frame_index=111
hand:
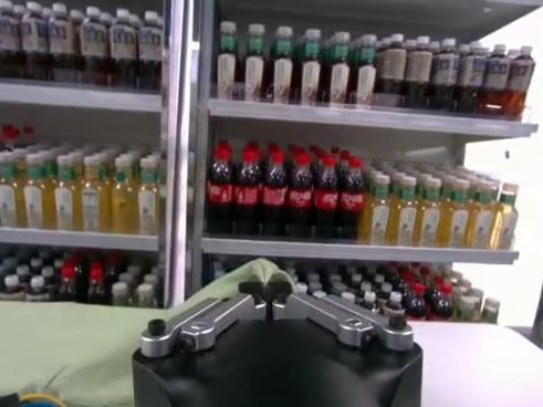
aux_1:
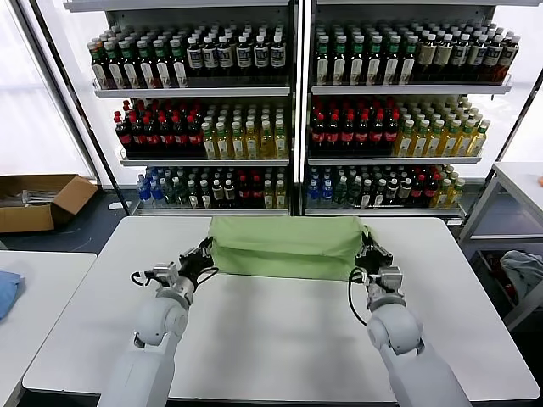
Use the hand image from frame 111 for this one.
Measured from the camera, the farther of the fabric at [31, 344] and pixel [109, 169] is pixel [109, 169].
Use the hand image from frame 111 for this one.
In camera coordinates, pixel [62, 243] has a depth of 922 millimetres.
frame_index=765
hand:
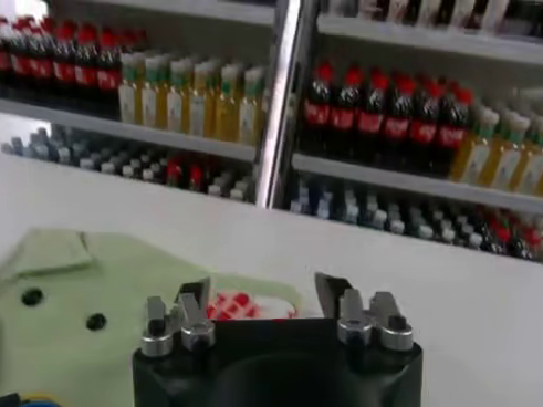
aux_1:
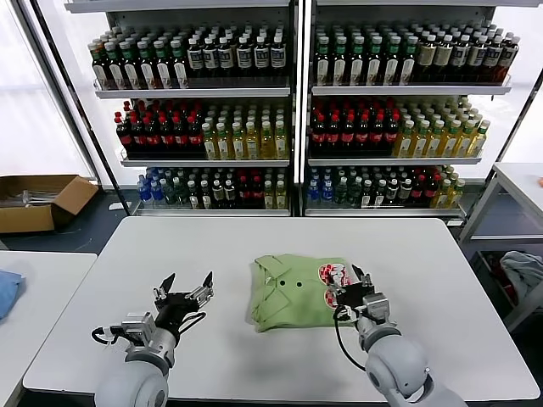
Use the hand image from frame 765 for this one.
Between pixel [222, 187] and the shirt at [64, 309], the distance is 894 millimetres.
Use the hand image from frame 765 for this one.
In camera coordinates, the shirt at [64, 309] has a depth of 281 millimetres.
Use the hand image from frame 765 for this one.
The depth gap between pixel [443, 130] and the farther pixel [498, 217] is 170 millimetres.
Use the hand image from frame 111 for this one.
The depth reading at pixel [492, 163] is 1389 millimetres.
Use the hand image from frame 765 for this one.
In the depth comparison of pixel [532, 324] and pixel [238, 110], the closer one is pixel [532, 324].
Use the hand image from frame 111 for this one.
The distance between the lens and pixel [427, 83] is 997 millimetres.
